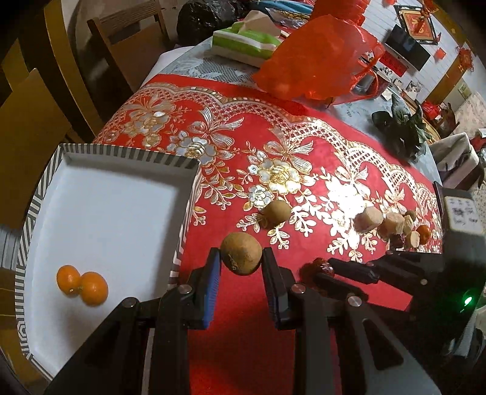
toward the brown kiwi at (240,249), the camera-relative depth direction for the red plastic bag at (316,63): closer
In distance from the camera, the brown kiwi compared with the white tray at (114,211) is closer.
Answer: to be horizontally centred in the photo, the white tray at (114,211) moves right.
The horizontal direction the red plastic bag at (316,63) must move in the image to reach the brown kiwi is left.
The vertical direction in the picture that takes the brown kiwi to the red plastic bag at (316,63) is up.
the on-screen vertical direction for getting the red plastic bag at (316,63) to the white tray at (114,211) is down
